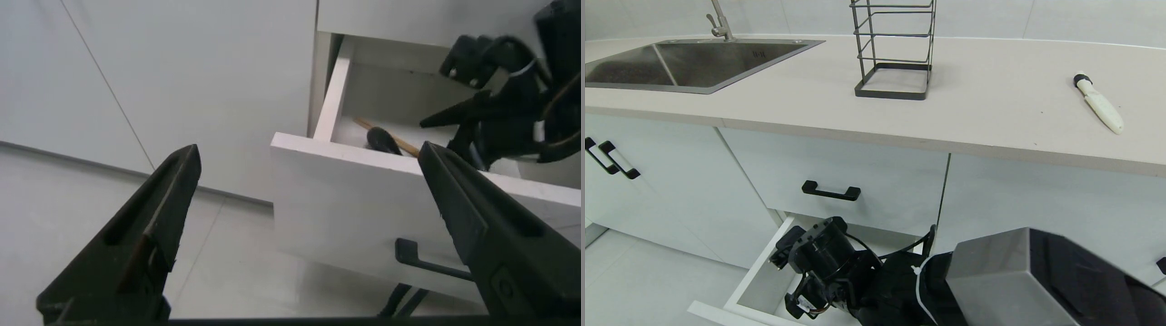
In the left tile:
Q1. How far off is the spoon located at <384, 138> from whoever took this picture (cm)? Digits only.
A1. 47

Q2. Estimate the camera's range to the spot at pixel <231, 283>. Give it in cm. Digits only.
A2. 75

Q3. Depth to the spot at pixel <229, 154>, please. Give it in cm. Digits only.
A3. 64

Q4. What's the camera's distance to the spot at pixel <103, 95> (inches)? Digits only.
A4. 24

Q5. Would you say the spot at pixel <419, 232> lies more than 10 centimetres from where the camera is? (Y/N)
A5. Y

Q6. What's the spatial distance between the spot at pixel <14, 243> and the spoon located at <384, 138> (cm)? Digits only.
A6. 106

